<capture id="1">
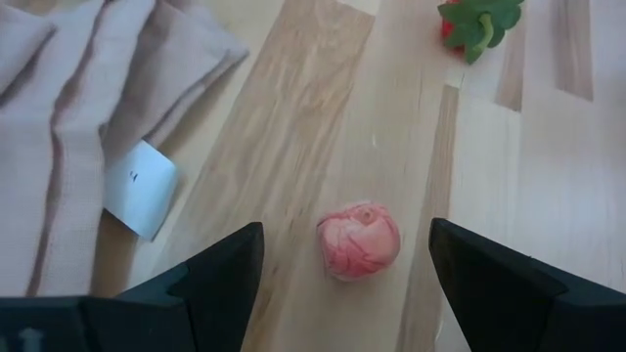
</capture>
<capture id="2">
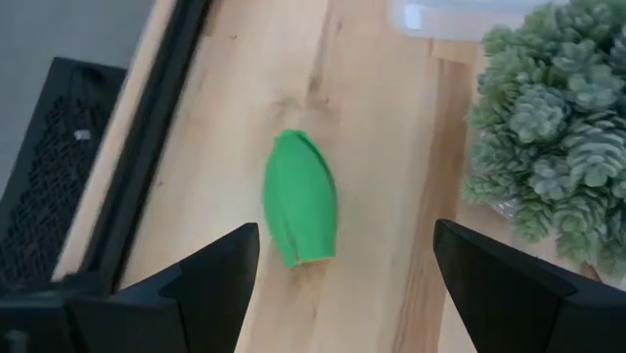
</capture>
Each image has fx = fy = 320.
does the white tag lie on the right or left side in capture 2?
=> Right.
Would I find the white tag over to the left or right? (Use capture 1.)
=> Left.
